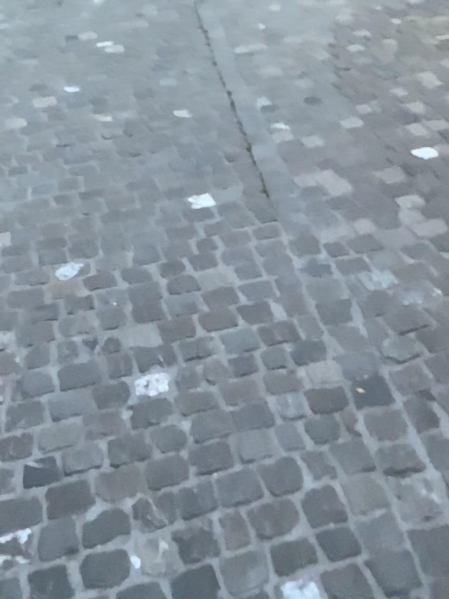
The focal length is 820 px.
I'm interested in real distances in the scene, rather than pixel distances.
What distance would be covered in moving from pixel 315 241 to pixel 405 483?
100 cm

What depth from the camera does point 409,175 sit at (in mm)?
2840

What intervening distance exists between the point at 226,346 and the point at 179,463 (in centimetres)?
42

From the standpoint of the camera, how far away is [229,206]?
2.76 meters

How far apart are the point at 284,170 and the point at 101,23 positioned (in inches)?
86.9

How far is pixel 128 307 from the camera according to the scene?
2.31 m

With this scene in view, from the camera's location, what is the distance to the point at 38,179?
120 inches

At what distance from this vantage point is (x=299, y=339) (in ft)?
7.05

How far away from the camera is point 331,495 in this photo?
67.2 inches

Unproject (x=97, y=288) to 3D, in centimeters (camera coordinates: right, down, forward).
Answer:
(-37, -3, 240)

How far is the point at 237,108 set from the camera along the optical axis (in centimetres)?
347

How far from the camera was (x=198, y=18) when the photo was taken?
456 cm

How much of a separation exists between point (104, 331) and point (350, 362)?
66cm

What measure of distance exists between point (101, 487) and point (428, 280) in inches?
43.2

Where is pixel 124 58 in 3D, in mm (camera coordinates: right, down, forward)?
(-504, -1215, 4112)

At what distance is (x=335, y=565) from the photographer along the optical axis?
61.7 inches

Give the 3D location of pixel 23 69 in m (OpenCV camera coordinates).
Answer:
(-1.00, -1.14, 4.07)
